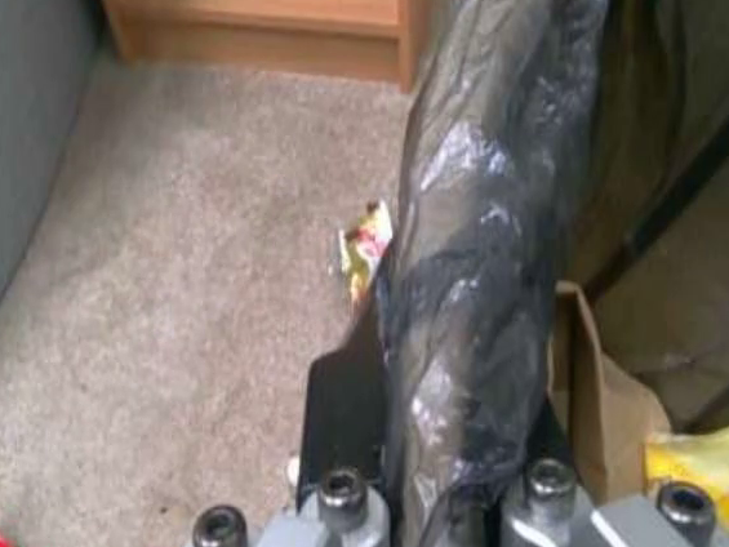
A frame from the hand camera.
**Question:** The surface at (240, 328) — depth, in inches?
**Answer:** 24.4 inches.

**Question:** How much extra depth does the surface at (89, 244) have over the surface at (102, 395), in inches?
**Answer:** 3.9 inches.

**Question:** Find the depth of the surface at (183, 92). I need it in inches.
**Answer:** 32.0 inches.

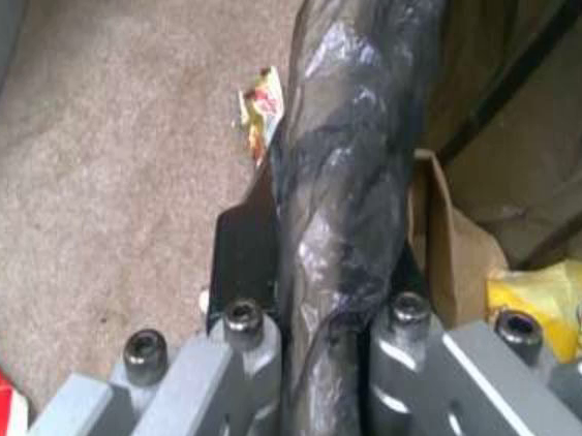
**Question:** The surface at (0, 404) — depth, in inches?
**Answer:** 19.0 inches.

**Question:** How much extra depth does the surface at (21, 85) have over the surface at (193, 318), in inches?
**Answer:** 6.1 inches.

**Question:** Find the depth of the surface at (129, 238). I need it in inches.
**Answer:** 22.6 inches.

